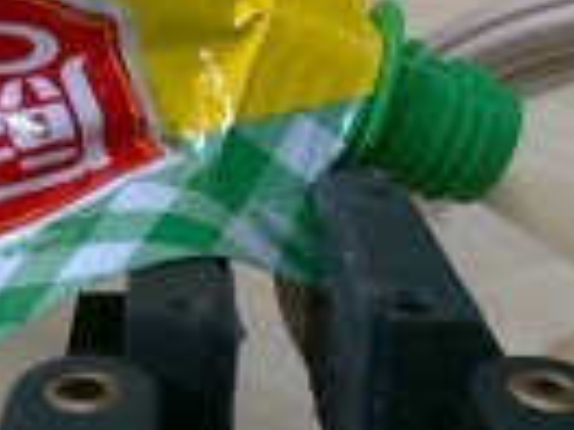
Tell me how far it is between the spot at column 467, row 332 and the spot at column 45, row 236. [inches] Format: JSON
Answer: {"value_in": 1.4}
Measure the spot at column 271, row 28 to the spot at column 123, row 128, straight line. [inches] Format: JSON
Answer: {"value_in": 0.8}
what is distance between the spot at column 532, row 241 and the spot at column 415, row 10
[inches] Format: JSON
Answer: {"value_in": 4.3}
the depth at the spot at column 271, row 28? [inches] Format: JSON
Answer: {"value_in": 3.8}
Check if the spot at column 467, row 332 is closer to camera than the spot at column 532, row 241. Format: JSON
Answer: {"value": true}
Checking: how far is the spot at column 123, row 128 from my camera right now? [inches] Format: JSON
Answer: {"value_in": 3.4}
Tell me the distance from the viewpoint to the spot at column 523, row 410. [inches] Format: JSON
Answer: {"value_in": 2.7}
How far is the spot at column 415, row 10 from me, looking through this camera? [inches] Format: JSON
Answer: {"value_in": 12.3}
